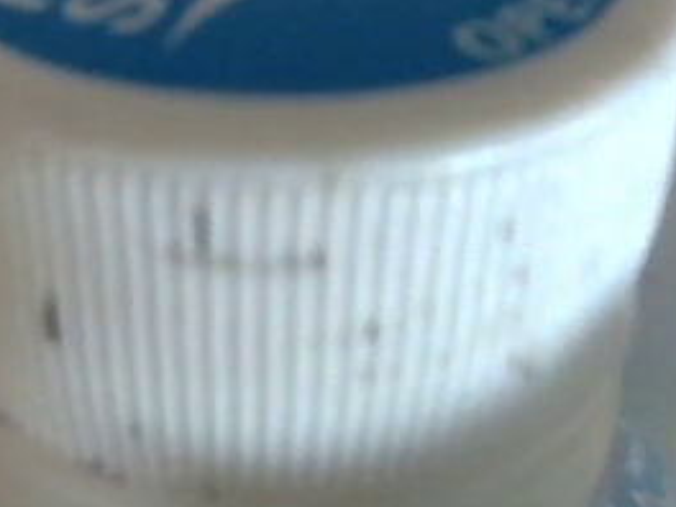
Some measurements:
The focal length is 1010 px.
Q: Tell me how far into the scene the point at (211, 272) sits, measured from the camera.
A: Approx. 2.0 in
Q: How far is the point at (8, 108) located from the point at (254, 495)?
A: Approx. 1.0 in
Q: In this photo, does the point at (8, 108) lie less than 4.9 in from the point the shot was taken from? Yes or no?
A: Yes
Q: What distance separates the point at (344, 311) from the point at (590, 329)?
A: Approx. 0.7 in
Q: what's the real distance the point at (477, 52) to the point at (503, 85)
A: Approx. 0.1 in
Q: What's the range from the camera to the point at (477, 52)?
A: Approx. 2.2 in
